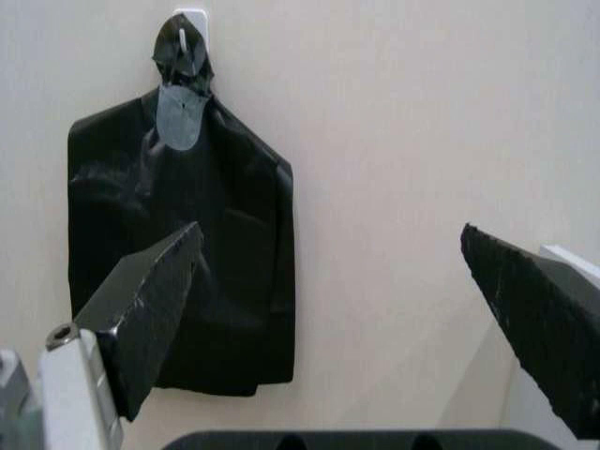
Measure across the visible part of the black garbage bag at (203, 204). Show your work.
Real size ~ 31.6 cm
Endpoints: (69, 206), (292, 204)
Apparent size = sqrt((292 - 69)**2 + (206 - 204)**2) = 223 px
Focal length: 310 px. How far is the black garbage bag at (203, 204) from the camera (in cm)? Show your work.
Depth = focal length * real size / apparent size = 310 * 31.6 / 223 = 43.9 cm
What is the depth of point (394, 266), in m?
0.513
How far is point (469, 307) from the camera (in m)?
0.525
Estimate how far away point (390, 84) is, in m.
0.455
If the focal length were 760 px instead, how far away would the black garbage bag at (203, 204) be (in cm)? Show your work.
Depth = focal length * real size / apparent size = 760 * 31.6 / 223 = 107.7 cm
